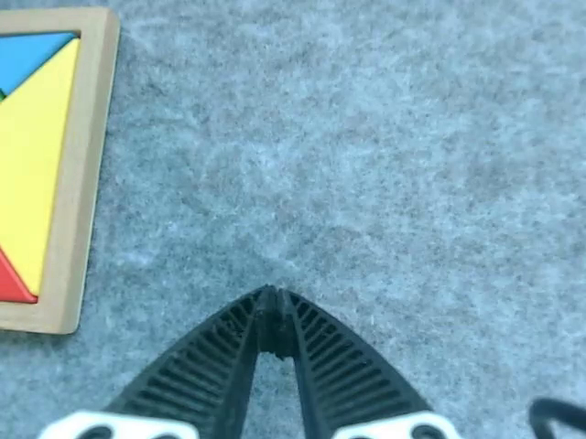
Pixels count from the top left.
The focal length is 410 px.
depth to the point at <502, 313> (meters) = 0.13
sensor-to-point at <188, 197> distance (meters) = 0.15
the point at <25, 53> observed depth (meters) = 0.15
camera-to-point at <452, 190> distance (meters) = 0.13
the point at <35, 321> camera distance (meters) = 0.14
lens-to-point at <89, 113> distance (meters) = 0.15
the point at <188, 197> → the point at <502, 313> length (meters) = 0.11
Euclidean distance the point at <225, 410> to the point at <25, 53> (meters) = 0.15
